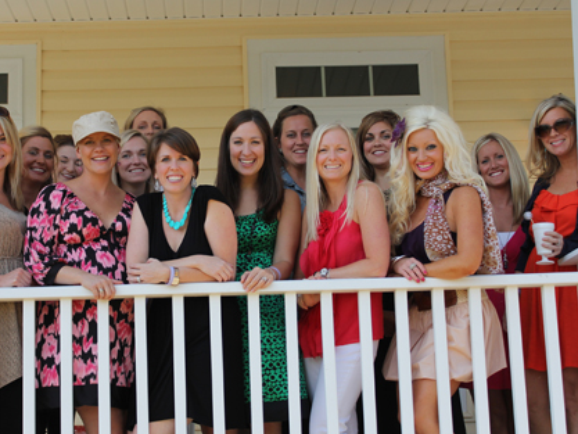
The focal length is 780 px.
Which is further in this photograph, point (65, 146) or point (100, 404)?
point (65, 146)

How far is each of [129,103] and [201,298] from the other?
107 inches

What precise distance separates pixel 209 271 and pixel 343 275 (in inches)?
20.3

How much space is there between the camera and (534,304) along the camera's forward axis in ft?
11.4

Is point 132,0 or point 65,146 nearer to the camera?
point 65,146

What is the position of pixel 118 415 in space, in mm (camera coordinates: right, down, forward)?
(-683, 795, 3084)

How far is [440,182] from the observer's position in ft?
10.1

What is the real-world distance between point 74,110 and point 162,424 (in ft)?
10.0

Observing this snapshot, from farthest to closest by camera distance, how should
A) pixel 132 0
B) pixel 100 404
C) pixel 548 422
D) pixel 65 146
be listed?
1. pixel 132 0
2. pixel 65 146
3. pixel 548 422
4. pixel 100 404

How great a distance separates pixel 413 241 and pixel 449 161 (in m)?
0.34

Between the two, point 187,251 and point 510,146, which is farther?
point 510,146

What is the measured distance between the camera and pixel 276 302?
10.4 ft

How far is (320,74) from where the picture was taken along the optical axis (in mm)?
5594

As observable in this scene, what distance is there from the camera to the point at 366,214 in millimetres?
3046

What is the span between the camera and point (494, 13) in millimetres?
5656

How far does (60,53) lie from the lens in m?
5.45

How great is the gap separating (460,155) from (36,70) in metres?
3.45

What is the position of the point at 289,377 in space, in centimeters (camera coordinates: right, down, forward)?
(0, 59, 284)

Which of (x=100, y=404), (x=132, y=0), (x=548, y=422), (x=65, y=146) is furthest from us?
(x=132, y=0)

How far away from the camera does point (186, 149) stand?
10.1 ft

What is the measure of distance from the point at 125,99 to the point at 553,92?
9.96 feet

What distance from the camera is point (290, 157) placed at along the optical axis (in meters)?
3.96

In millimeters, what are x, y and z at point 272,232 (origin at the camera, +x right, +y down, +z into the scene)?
(-70, 64, 3268)
